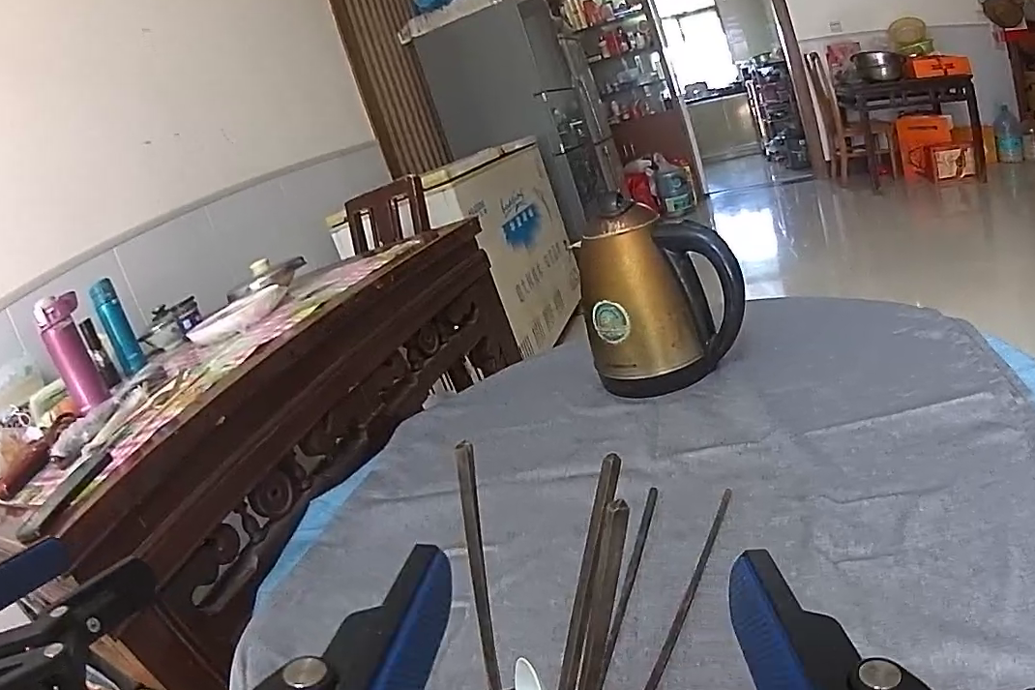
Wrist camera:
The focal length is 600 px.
[request] Turning the camera which way, right or left, would succeed in moving the carved dark sideboard near 209,502 toward the centre of the frame?
1. left 2. right
[reply] 1
[request] Does moving the carved dark sideboard near 209,502 to the image centre require increasing its x-coordinate?
1. yes 2. no
[reply] 1
[request] Would the part of the grey cloth near 912,494 survive a crop that discards the left half of the image?
1. no 2. yes
[reply] 2
[request] If this photo were cropped to just its right half, would most of the grey cloth near 912,494 survive the crop?
1. no 2. yes
[reply] 2
